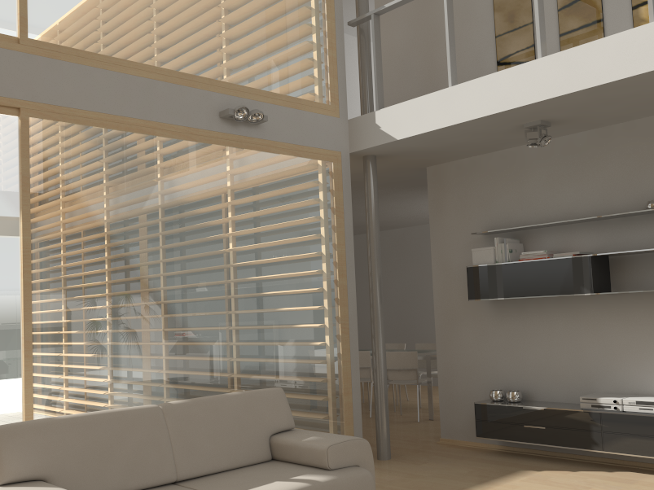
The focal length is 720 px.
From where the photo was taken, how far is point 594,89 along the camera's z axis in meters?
4.71

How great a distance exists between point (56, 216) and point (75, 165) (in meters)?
0.36

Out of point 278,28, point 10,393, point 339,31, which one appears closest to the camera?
point 10,393

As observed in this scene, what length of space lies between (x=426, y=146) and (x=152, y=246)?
2540mm

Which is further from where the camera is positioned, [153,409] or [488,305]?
[488,305]

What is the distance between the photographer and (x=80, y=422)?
12.3 feet

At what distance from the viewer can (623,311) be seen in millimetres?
5578

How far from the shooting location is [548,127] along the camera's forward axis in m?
5.71

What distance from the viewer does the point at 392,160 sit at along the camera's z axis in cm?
678

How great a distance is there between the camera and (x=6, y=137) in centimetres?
450

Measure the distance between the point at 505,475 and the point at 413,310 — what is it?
6.85m

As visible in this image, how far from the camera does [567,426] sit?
558cm

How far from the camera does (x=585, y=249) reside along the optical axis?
5.84 meters

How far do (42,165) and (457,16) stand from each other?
4.17 meters

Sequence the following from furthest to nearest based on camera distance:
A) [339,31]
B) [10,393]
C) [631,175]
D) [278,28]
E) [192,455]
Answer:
[339,31] → [278,28] → [631,175] → [10,393] → [192,455]

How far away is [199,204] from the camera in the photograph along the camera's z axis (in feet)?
17.4

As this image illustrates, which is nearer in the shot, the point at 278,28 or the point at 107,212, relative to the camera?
the point at 107,212

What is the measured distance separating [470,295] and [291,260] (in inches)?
65.5

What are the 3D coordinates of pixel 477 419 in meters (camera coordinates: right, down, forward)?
(1.32, 1.53, 6.23)

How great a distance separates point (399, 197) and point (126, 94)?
4.63m

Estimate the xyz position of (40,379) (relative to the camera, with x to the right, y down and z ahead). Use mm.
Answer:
(-1732, 817, 4449)

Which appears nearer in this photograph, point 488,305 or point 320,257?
point 320,257

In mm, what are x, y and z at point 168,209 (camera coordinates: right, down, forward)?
(-1108, -248, 5146)
